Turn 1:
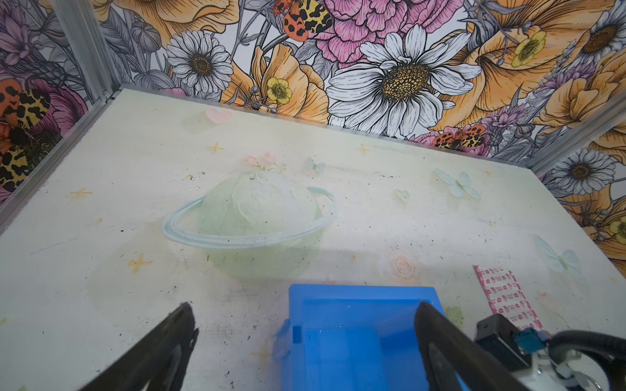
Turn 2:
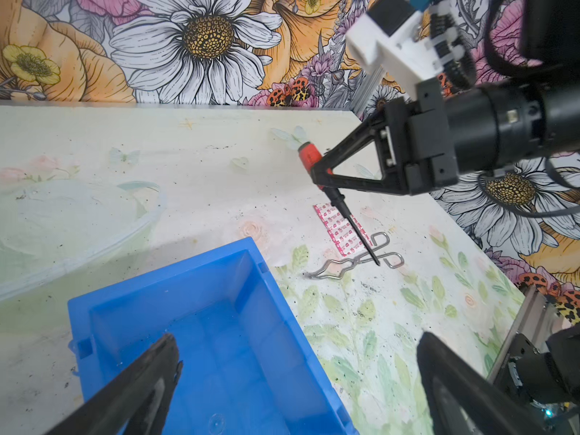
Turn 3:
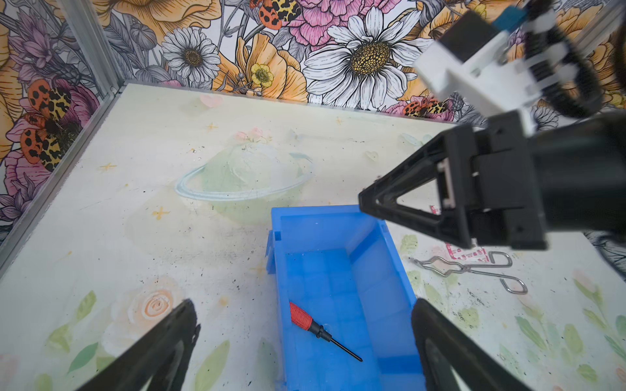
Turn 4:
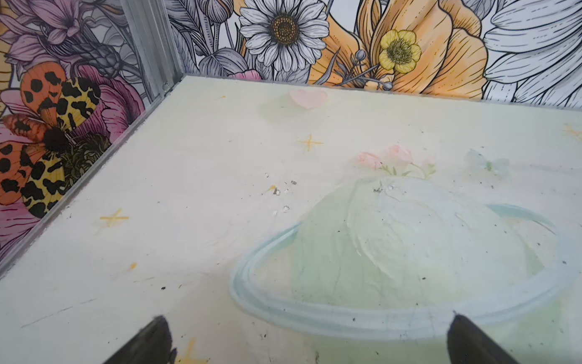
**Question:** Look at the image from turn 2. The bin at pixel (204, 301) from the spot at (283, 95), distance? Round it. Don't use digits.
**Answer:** twenty-three inches

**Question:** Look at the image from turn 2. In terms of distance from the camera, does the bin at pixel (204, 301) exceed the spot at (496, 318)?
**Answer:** nope

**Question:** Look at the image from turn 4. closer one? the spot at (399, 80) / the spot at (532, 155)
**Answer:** the spot at (532, 155)

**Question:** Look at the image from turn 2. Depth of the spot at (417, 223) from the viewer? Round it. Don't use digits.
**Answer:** twenty-three inches

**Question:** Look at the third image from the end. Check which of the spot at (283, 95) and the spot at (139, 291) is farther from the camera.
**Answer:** the spot at (283, 95)

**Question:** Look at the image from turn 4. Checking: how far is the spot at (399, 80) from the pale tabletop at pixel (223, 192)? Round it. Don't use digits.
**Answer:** twelve inches

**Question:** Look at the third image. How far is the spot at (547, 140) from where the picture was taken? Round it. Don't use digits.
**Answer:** five inches

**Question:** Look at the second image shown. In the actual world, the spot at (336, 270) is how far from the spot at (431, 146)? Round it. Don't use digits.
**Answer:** twelve inches

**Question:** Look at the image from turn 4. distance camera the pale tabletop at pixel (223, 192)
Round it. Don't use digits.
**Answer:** eleven inches

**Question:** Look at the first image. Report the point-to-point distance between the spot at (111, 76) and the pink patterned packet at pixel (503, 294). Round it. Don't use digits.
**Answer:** thirty-three inches

